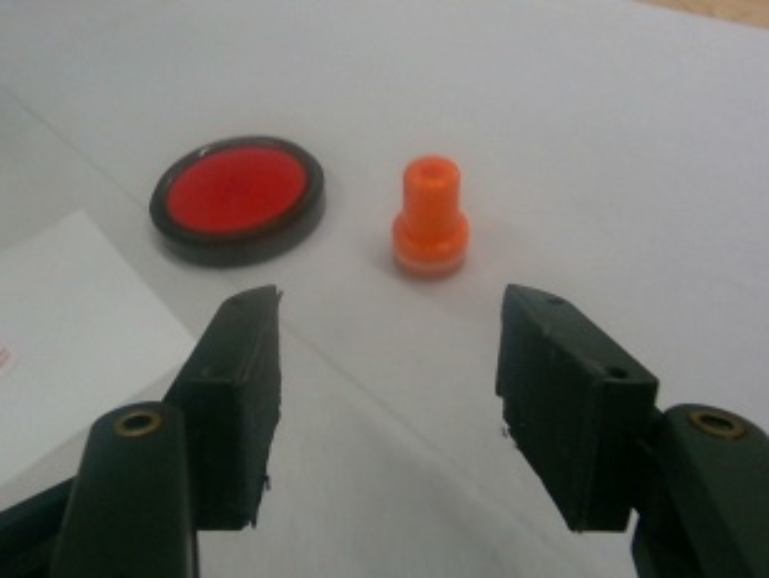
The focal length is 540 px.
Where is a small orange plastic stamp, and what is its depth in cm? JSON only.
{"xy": [429, 215], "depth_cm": 17.1}
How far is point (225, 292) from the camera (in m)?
0.193
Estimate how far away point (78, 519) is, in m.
0.052
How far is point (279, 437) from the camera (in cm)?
15.3
